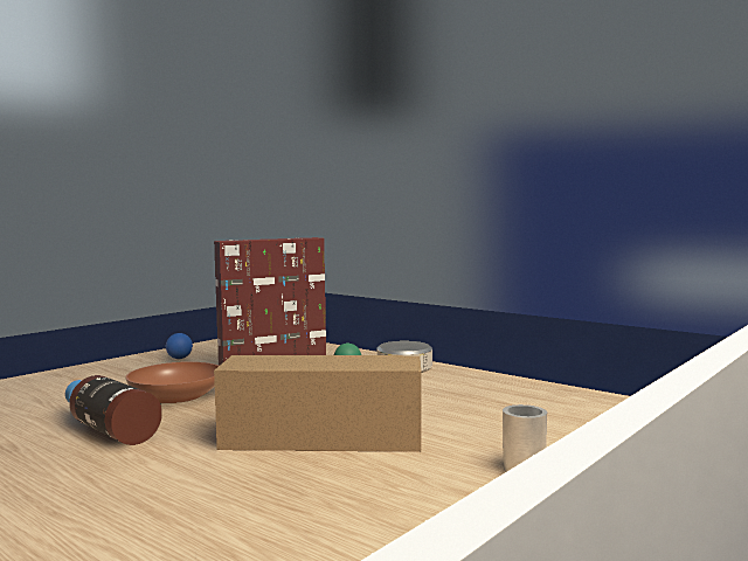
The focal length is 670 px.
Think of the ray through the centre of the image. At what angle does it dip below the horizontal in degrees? 6
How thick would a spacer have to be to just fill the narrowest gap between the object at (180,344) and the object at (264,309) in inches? 6.8
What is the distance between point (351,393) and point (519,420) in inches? 6.7
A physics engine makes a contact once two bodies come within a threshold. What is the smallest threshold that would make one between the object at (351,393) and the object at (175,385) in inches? 4.3
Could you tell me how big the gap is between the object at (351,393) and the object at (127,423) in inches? 2.8
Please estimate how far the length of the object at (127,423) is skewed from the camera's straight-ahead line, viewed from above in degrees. 47
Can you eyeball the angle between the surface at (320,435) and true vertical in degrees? 0
